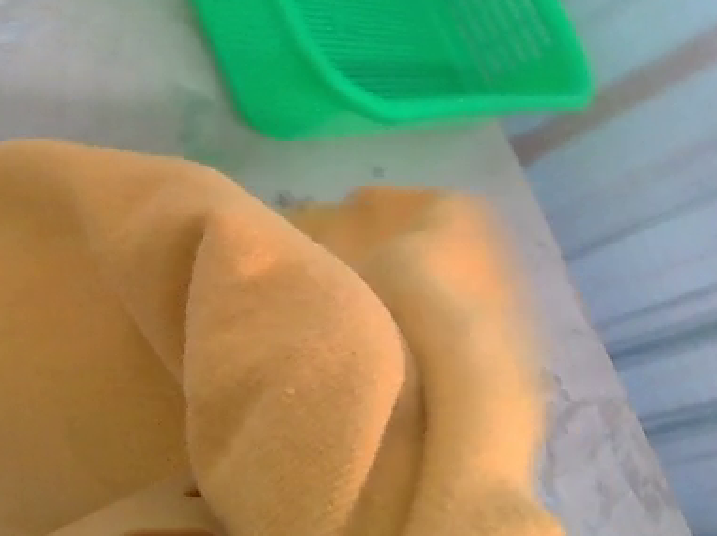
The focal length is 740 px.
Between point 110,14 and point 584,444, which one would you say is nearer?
point 110,14

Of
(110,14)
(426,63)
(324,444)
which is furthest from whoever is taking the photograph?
(426,63)

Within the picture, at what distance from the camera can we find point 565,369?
0.63 metres

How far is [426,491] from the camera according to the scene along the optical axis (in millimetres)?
67

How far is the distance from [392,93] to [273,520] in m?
0.55

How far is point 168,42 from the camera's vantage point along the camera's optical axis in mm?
438

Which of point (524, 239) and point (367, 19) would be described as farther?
point (524, 239)

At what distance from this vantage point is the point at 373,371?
0.07 m

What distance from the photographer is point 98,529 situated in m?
0.07

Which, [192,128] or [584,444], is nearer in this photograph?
[192,128]

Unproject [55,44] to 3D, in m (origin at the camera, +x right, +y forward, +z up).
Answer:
(-0.165, 0.375, 0.122)

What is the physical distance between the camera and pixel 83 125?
370 mm

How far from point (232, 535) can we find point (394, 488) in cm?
1.6

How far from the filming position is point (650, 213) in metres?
0.72

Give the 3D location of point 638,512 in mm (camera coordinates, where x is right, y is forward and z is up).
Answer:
(218, 621, -191)

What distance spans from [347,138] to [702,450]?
1.482 ft

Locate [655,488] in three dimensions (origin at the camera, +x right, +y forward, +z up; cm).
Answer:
(24.5, 65.8, -18.2)

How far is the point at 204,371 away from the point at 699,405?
72.8 cm

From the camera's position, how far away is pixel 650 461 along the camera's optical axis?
0.67 meters

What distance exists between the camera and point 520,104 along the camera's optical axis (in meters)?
0.52

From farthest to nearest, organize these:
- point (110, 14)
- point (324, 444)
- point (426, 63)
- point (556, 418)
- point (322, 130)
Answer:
1. point (426, 63)
2. point (556, 418)
3. point (322, 130)
4. point (110, 14)
5. point (324, 444)

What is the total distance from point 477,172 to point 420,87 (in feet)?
0.29
